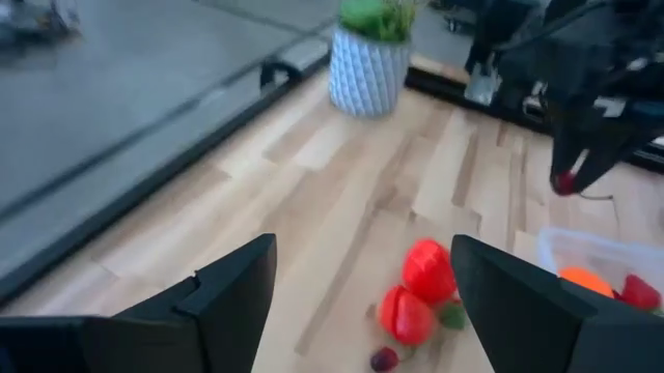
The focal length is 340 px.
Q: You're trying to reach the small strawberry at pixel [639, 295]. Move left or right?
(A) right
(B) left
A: A
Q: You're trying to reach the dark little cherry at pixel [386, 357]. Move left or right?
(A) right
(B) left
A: A
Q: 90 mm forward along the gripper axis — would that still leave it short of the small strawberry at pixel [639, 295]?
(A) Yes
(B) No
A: A
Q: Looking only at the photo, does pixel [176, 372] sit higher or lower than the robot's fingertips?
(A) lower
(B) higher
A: A
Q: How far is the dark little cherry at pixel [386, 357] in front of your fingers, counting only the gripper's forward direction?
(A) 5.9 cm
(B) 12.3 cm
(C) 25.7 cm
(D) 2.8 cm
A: B
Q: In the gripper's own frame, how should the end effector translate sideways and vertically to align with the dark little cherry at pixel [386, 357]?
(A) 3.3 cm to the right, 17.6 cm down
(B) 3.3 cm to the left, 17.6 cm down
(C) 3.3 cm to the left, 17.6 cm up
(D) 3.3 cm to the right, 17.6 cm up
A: A
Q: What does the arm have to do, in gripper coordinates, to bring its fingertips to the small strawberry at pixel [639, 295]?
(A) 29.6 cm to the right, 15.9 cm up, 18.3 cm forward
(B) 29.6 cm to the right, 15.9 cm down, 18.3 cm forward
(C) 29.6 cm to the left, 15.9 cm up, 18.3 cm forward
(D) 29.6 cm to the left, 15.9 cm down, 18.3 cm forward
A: B
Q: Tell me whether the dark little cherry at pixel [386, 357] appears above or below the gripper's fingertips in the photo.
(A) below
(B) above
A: A
